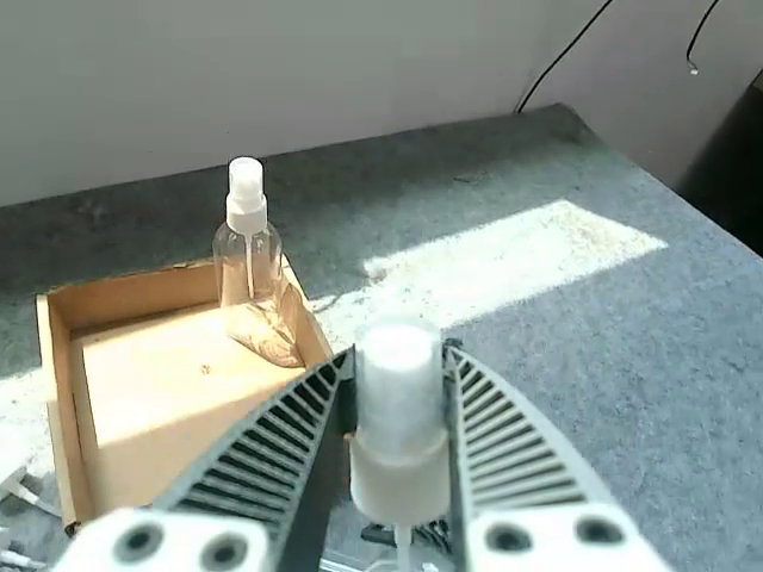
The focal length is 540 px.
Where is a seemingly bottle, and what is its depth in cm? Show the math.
Position in the image: (253, 285)
Endpoints: (216, 270), (281, 259)
Span in the image = sqrt((281 - 216)**2 + (270 - 259)**2) = 66 px
True span ~ 4.0 cm
Depth = focal length * true span / span in the image = 540 * 4.0 / 66 = 32.7 cm
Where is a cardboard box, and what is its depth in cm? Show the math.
Position in the image: (149, 381)
Endpoints: (48, 412), (297, 368)
Span in the image = sqrt((297 - 48)**2 + (412 - 368)**2) = 253 px
True span ~ 14.4 cm
Depth = focal length * true span / span in the image = 540 * 14.4 / 253 = 30.7 cm
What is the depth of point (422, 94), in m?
0.578
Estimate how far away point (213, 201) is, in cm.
46.7
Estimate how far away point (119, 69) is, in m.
0.395
